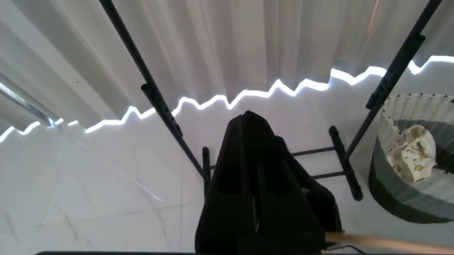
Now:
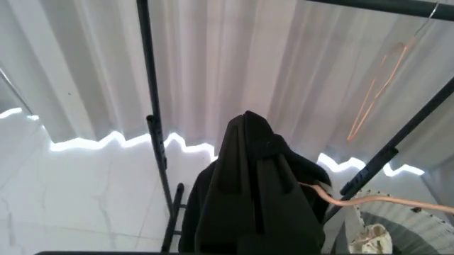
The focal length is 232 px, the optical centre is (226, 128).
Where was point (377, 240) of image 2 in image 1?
[417, 142]
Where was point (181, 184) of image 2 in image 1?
[205, 148]
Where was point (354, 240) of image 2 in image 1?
[391, 149]
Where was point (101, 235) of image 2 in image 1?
[147, 212]
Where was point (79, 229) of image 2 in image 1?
[127, 213]
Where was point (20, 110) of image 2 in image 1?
[38, 123]
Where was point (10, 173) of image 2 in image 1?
[51, 181]
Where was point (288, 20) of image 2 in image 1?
out of view
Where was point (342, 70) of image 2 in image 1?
out of view
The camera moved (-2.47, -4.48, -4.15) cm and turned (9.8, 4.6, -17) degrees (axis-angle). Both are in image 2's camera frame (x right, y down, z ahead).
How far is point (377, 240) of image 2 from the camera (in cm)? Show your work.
Same point in image 1: (417, 142)
Lens distortion: small
Corrected for the turn = (417, 142) rotated by (-9.8, -4.6, 17) degrees = (378, 233)
Disparity in y = 233 - 240 = -7 px, too small to triangulate
Estimated depth ~ 70.8 cm
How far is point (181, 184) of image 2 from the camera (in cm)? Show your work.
Same point in image 1: (205, 148)
Lens distortion: small
Corrected for the turn = (205, 148) rotated by (-9.8, -4.6, 17) degrees = (174, 179)
Disparity in x = 174 - 181 = -7 px, too small to triangulate
Estimated depth ~ 129.7 cm
